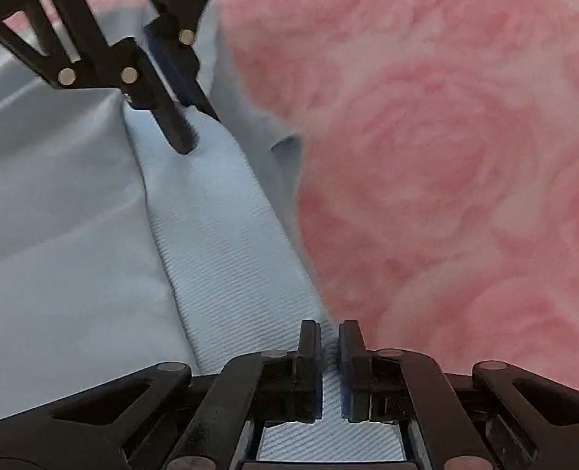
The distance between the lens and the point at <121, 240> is 182 mm.
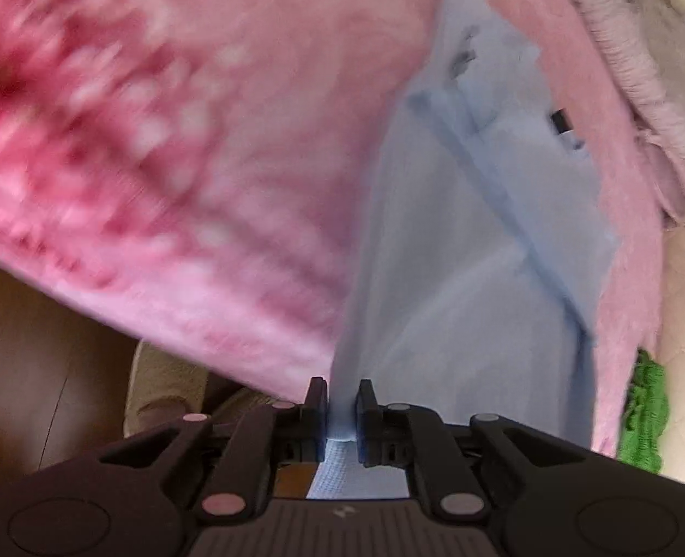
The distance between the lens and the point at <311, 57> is 225 mm.
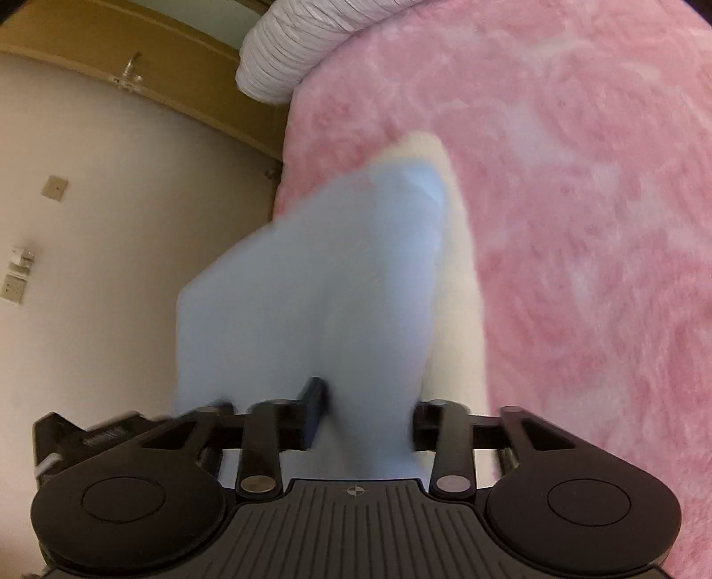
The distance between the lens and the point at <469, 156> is 253 mm.
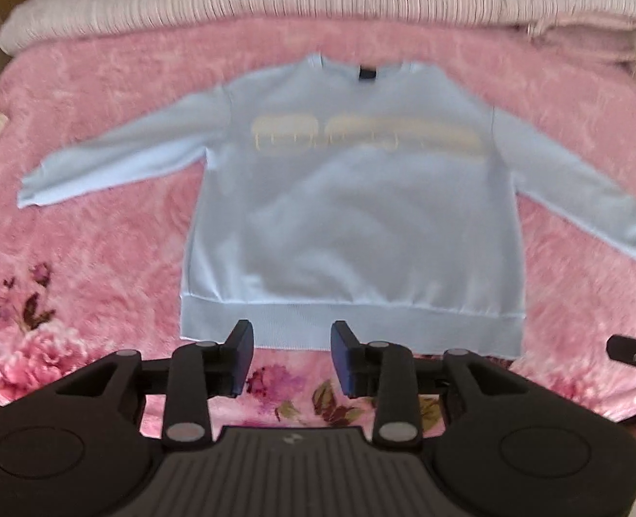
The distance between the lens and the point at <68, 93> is 608 mm.
